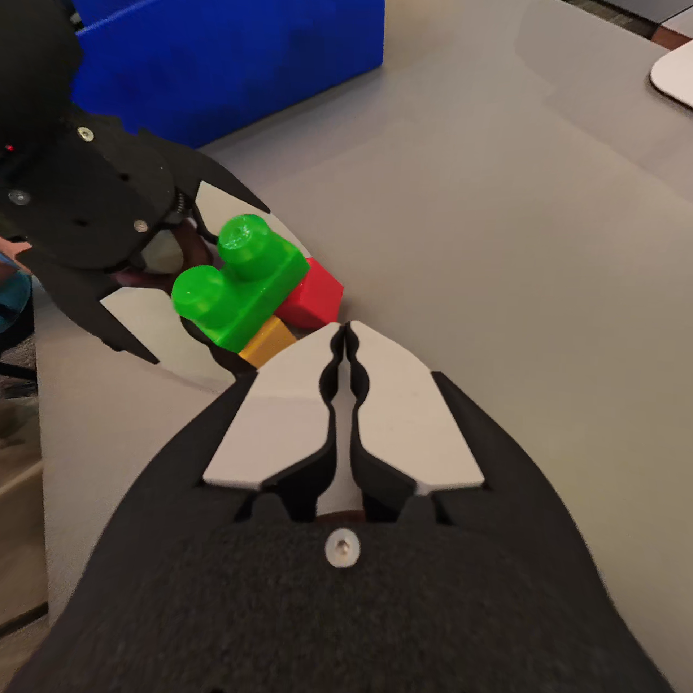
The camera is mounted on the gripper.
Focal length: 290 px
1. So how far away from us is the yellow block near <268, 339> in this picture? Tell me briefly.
Estimated at 0.167 m.
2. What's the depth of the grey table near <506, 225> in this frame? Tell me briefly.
About 0.210 m.
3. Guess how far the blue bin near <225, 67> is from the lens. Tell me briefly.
It's 0.254 m away.
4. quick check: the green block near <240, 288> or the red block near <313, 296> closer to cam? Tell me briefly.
The green block is closer.
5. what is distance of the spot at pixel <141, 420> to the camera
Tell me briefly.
Close to 0.206 m.
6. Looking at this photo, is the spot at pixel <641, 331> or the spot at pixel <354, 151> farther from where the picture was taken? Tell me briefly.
Probably the spot at pixel <354, 151>.
